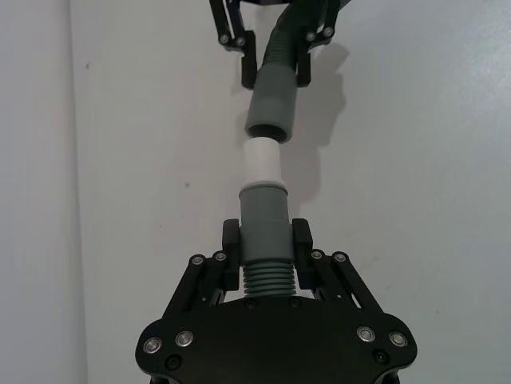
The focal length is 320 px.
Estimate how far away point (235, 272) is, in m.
0.13
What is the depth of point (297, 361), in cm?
8.5
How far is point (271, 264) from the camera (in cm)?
13.6
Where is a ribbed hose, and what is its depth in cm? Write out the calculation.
Position in the image: (267, 278)
Edge pixels: (243, 279), (293, 277)
Apparent size = √((293 − 243)² + (279 − 277)²) = 50 px
Actual size ≈ 2.2 cm
Depth = focal length × actual size ÷ apparent size = 320 × 2.2 ÷ 50 = 14.1 cm
